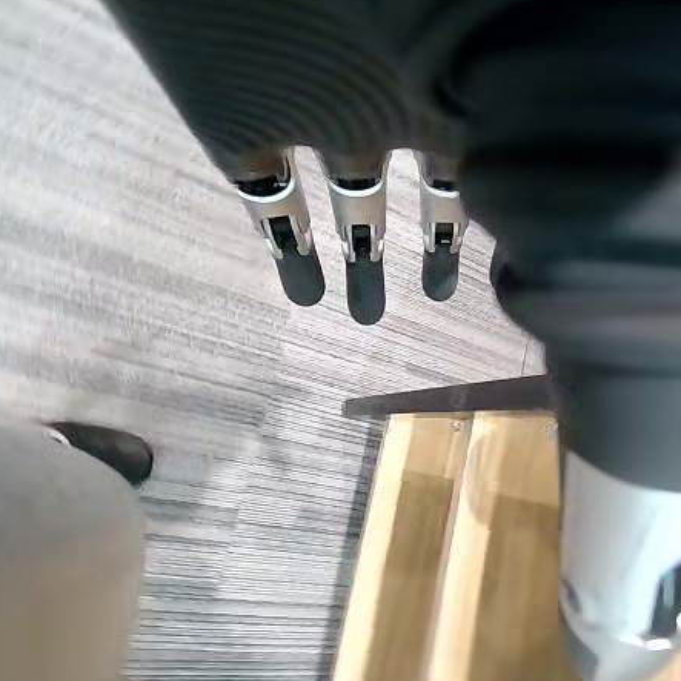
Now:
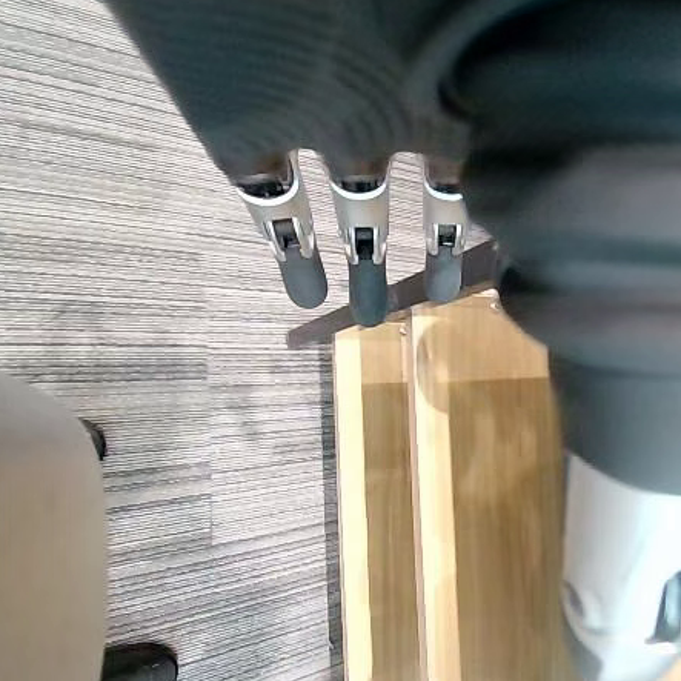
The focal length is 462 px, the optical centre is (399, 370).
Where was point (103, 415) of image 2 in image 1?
[158, 439]
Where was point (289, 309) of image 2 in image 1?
[353, 380]
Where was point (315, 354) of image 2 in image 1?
[365, 427]
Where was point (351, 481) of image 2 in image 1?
[368, 567]
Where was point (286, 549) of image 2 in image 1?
[285, 624]
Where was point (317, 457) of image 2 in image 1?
[340, 532]
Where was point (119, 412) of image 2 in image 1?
[172, 440]
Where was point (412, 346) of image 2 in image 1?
[467, 447]
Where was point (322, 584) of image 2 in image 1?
[310, 674]
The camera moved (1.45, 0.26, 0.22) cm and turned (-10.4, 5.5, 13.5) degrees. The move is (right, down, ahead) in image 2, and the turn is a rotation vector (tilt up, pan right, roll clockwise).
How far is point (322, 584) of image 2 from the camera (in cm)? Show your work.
In image 1: (310, 674)
Lens distortion: small
Without the rotation = (310, 674) rotated by (10.4, -5.5, -13.5) degrees = (333, 585)
Shift in x = 333 - 322 = 11 px
Pixels from centre = 333 - 399 = -66 px
Depth = (focal length * move right - pixels from centre * move ahead) / shift = (462 * 1.45 - (-66) * 0.22) / 11 = (669.9 - (-14.52)) / 11 = 684.42 / 11 = 62.2 cm
